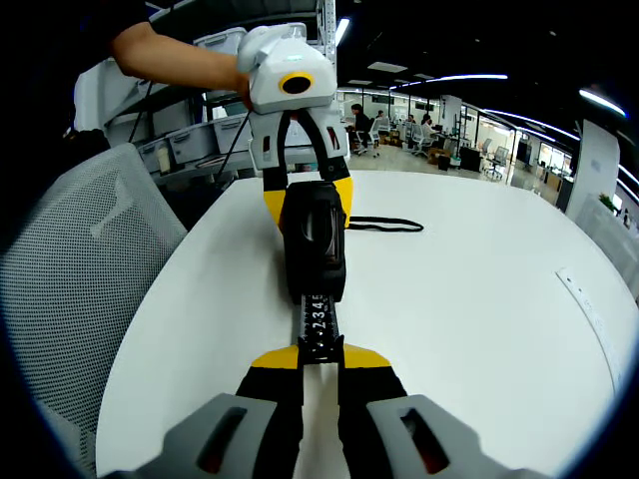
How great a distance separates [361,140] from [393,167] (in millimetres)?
1021

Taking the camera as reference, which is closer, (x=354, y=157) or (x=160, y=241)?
(x=160, y=241)

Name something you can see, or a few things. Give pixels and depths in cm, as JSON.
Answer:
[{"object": "blade", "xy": [318, 321], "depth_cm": 12.9}]

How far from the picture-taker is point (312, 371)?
12.4 centimetres

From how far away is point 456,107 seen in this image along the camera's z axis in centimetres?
406.3

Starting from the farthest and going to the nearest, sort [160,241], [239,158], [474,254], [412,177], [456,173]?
[456,173]
[239,158]
[412,177]
[160,241]
[474,254]

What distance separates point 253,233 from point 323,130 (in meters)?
0.16

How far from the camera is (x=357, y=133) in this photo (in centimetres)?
379.5

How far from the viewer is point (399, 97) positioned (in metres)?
4.72

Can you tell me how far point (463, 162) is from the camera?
3.70m

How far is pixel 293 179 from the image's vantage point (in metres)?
0.47

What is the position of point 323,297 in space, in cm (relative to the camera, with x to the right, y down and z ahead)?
(0.1, 3.7, 14.8)

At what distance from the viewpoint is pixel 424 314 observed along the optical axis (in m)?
0.16

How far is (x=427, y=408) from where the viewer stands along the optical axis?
45 mm

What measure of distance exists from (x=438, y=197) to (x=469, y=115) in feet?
21.05

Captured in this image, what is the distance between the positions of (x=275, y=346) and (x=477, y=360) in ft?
0.52

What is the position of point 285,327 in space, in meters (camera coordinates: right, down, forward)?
(-0.029, 0.064, 0.155)

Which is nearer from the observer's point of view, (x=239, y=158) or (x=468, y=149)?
(x=239, y=158)
